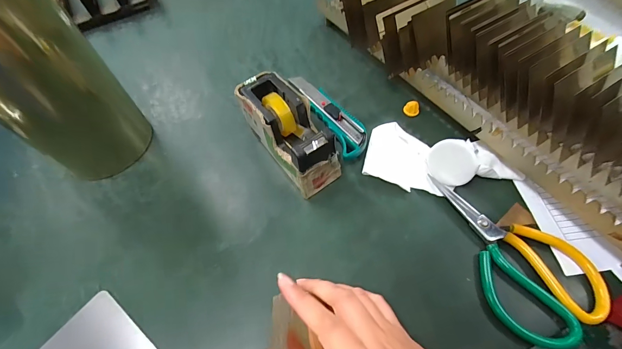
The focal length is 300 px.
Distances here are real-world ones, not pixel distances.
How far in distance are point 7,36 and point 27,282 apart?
24.2cm

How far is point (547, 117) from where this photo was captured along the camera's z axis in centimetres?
30.6

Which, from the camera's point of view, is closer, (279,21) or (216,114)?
(216,114)

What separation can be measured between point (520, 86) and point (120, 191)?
472 mm

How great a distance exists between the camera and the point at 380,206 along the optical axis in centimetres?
34.4

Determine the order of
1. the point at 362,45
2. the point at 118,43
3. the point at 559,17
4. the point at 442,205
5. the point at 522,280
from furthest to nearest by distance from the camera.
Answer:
1. the point at 118,43
2. the point at 559,17
3. the point at 362,45
4. the point at 442,205
5. the point at 522,280

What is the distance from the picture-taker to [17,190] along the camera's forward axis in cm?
38.8

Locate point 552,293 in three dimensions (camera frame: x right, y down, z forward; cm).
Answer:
(22.5, 11.2, 28.4)

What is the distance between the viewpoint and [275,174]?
14.84 inches

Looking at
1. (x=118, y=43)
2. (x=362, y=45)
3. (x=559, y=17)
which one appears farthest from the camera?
(x=118, y=43)

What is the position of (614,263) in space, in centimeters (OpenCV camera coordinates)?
(30.1, 8.8, 30.2)

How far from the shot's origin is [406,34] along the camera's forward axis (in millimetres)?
423

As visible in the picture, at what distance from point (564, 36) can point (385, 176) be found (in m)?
0.251

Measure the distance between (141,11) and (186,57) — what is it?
0.215 metres

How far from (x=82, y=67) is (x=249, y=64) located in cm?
22.6

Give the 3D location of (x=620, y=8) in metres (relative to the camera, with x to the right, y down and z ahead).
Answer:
(0.484, -0.259, 0.476)

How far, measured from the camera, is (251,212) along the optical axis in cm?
35.1

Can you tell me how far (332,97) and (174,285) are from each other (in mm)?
309

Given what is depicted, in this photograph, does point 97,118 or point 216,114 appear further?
point 216,114

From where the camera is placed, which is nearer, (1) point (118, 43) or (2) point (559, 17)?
(2) point (559, 17)

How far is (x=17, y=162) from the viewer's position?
1.336ft

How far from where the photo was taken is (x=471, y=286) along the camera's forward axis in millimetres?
300

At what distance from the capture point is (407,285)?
30.1cm
